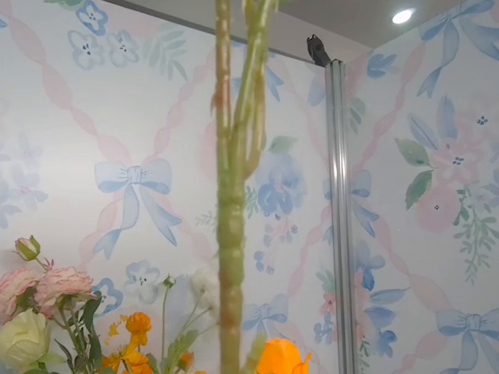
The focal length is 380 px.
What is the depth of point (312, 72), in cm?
92.8
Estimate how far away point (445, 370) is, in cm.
78.1
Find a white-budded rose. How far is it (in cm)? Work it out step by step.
Position in the image: (19, 343)
Endpoints: (4, 325), (40, 357)
Span in the image = √((40 - 4)² + (357 - 325)²) = 48 px
Physical span ≈ 5.5 cm
Depth = focal length × physical span / span in the image = 380 × 5.5 / 48 = 43.5 cm
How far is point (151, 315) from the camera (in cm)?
68.7
